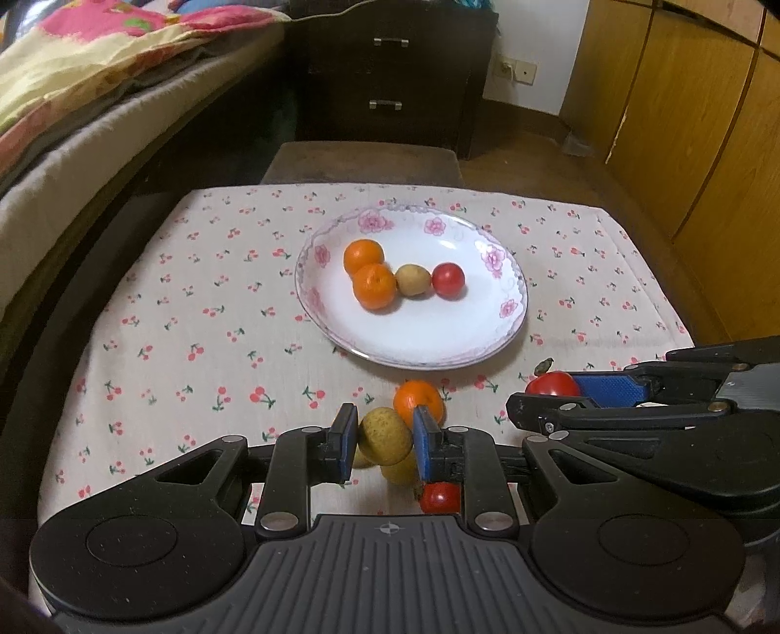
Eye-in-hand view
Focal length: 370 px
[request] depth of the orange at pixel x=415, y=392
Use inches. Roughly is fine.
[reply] The orange at pixel x=415, y=392 sits about 9 inches away.
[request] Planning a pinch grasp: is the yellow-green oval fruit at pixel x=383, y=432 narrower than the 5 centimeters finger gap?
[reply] yes
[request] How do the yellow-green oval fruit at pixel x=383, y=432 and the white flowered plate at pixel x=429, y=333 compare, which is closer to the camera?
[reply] Looks like the yellow-green oval fruit.
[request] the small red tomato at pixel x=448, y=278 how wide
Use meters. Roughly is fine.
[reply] 0.03 meters wide.
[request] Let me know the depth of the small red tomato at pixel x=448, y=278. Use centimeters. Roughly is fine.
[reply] Depth: 29 centimeters.
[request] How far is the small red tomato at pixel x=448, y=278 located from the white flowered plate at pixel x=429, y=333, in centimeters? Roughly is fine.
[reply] It comes to 5 centimeters.
